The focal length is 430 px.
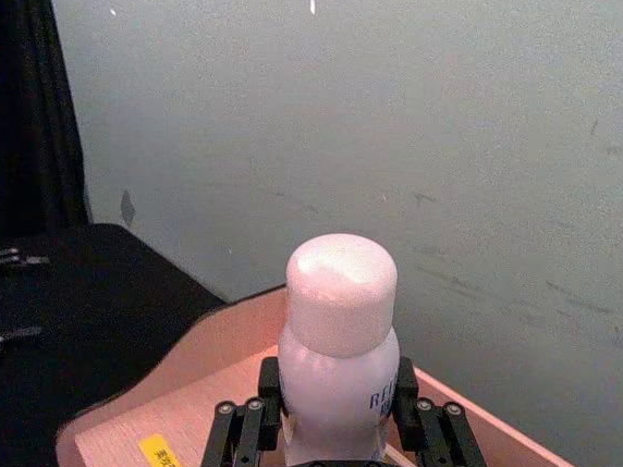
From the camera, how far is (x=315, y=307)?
12.0 cm

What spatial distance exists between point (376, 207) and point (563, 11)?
19.0 centimetres

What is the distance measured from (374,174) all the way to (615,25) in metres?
0.189

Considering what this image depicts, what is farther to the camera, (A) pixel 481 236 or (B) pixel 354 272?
(A) pixel 481 236

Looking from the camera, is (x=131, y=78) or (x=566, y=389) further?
(x=131, y=78)

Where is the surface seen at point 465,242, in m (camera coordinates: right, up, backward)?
(0.116, -0.007, -0.320)

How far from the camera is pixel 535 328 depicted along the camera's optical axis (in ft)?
0.975

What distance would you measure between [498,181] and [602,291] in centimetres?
9.4

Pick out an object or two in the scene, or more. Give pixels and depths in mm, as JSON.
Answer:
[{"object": "bottle", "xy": [339, 304], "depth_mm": 117}]

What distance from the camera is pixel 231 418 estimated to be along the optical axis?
0.439 feet

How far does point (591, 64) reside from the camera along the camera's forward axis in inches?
9.31

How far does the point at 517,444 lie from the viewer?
223mm

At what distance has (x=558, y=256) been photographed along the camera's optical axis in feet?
0.902

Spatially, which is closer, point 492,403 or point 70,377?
point 492,403

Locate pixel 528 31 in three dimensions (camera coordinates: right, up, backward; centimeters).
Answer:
(13.1, 12.2, -25.5)

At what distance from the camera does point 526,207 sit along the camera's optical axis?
0.282 metres

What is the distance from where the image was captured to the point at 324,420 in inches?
5.33

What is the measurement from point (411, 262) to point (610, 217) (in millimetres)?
150
